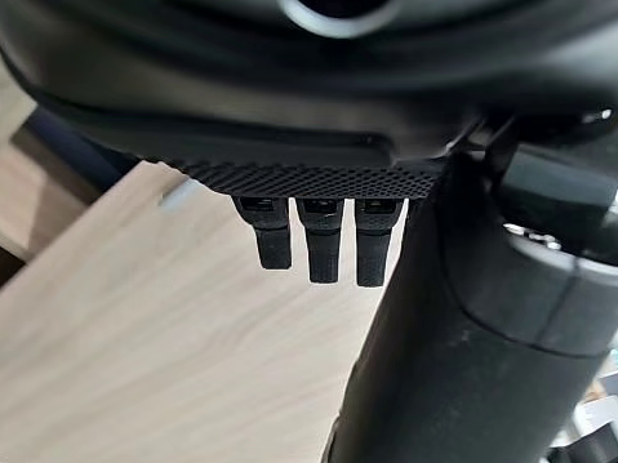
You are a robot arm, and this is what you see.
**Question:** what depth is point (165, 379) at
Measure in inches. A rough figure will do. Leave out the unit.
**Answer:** 19

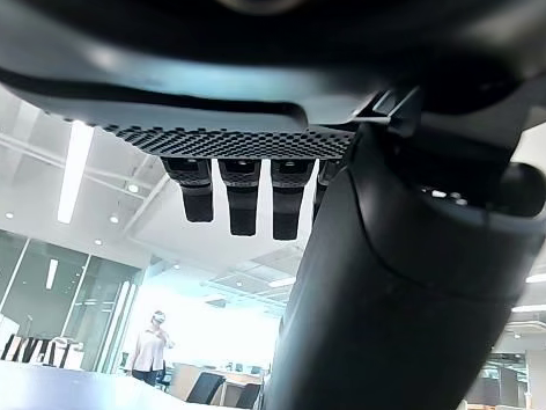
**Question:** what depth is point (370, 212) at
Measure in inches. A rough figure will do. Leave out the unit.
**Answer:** 2

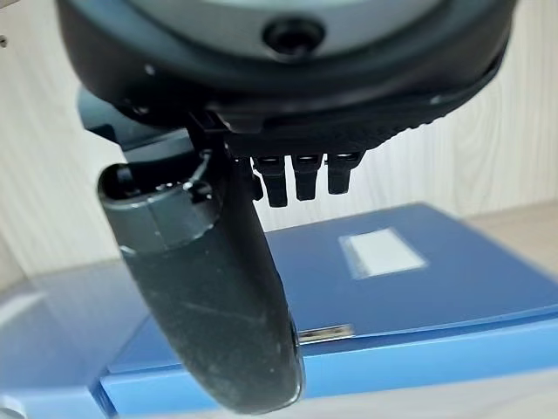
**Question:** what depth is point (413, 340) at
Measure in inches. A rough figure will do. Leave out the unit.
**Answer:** 6

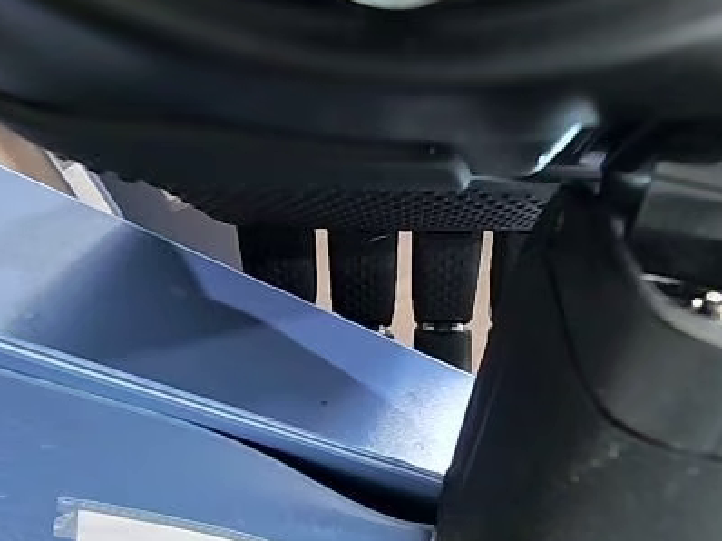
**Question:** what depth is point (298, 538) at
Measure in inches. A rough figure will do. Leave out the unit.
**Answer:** 4

